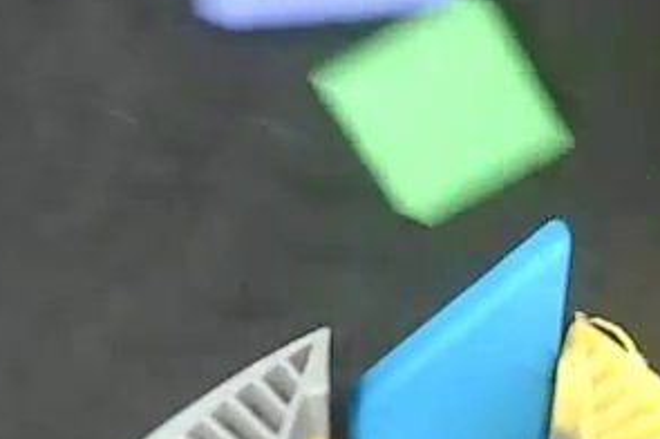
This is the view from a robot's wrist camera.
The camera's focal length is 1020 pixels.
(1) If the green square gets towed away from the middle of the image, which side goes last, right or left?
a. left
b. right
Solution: a. left
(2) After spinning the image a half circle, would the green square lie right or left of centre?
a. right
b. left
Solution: b. left
